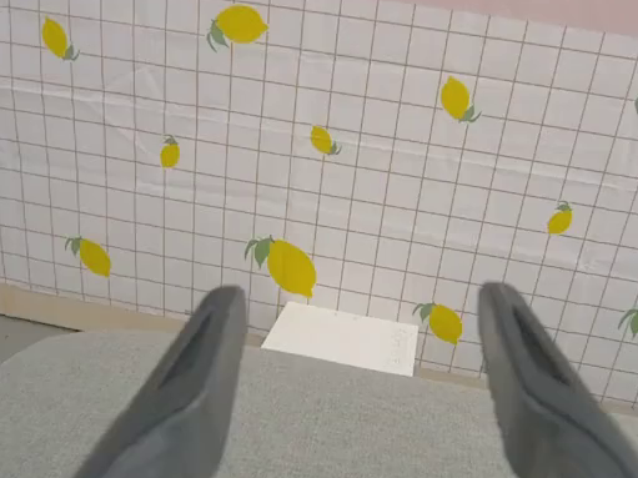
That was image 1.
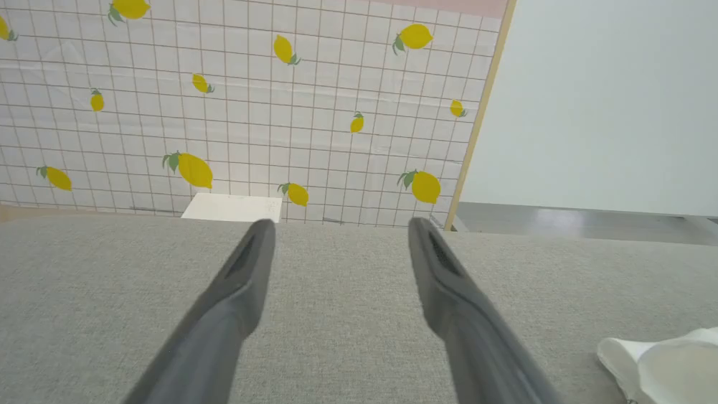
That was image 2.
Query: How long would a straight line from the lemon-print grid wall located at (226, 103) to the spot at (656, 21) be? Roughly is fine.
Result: 120 cm.
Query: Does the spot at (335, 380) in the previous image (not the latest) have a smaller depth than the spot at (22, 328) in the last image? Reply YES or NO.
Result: NO.
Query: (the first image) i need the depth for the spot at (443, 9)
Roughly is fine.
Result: 82 cm.
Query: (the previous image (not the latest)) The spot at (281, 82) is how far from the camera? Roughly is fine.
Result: 90 cm.
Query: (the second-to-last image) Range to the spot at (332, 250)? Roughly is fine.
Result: 98 cm.
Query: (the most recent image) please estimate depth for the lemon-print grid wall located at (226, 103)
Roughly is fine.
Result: 79 cm.
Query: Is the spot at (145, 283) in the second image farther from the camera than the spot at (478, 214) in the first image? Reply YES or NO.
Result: NO.
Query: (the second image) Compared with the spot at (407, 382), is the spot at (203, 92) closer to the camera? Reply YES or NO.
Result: NO.
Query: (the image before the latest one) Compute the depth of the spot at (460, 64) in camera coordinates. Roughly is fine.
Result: 84 cm.
